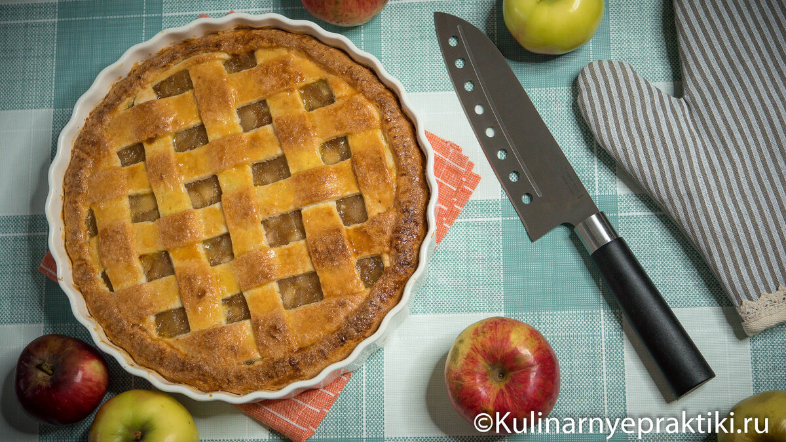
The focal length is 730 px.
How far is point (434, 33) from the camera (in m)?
0.53
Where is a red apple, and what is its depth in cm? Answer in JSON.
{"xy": [502, 371], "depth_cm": 47.1}
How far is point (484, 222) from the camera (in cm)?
51.8
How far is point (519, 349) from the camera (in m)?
0.46
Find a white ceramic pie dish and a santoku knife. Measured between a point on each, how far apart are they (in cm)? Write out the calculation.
White ceramic pie dish: at (102, 91), depth ≈ 49.8 cm
Santoku knife: at (559, 192), depth ≈ 50.5 cm
Difference across the image ≈ 32.1 cm
Depth difference = 50.5 - 49.8 = 0.7 cm
Straight-line distance = sqrt(difference across the image^2 + depth difference^2) = sqrt(32.1^2 + 0.7^2) = 32.1 cm
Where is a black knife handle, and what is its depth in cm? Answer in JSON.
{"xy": [651, 316], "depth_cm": 48.3}
